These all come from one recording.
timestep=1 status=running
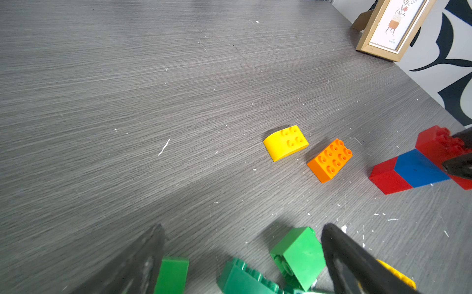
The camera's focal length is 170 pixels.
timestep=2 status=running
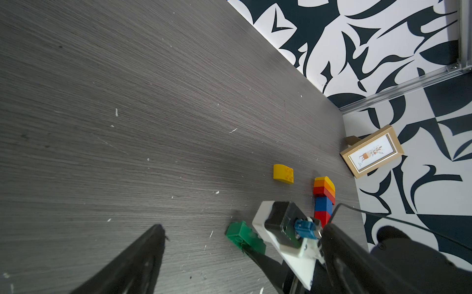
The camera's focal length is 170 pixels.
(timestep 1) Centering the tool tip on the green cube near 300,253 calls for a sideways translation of 2.2 inches right.
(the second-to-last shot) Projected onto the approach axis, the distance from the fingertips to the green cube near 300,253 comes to 1.1 inches.
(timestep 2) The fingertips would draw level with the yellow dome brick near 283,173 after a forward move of 9.3 inches.
